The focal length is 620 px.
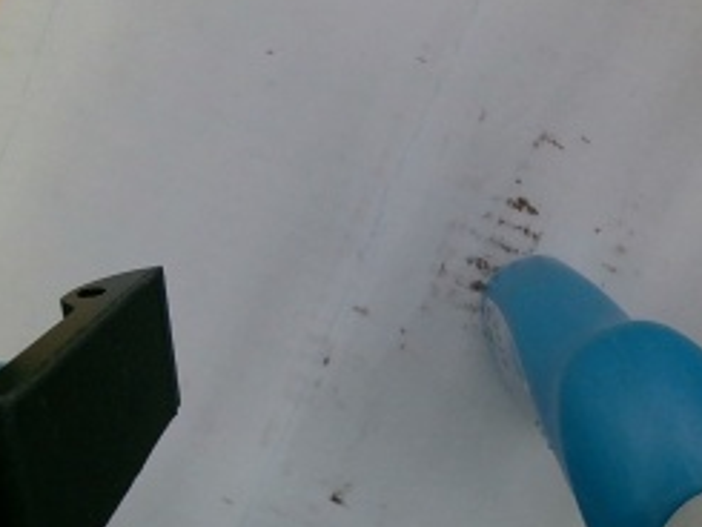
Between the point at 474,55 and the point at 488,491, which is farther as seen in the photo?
the point at 488,491

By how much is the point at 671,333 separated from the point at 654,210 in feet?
0.502

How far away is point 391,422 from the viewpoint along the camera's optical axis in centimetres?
31.6

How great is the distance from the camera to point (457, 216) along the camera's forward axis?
300 millimetres

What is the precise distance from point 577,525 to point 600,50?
9.54 inches

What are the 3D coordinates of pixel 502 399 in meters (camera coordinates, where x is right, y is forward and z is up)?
(0.078, 0.311, -0.070)

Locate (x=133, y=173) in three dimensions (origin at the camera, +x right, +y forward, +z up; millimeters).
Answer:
(-104, 307, 43)

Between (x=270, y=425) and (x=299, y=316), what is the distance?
59 millimetres

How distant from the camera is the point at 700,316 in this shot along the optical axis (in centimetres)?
29.9

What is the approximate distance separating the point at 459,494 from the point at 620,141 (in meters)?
0.196

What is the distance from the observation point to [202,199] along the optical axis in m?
0.306

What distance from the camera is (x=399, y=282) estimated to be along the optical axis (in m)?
0.306

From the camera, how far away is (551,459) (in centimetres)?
31.3

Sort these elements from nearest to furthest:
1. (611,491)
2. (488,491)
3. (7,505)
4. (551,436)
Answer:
(7,505)
(611,491)
(551,436)
(488,491)

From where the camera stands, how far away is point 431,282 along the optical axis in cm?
30.5

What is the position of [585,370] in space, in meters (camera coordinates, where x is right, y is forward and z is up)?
(0.063, 0.162, -0.029)

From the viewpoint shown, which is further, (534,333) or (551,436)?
(534,333)

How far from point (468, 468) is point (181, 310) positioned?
167 millimetres

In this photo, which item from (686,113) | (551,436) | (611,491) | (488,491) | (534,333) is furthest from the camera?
(488,491)

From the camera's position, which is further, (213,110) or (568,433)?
(213,110)

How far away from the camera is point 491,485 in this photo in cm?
31.7

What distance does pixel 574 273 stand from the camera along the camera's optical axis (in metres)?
0.258

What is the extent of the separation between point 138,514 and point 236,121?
0.210 m
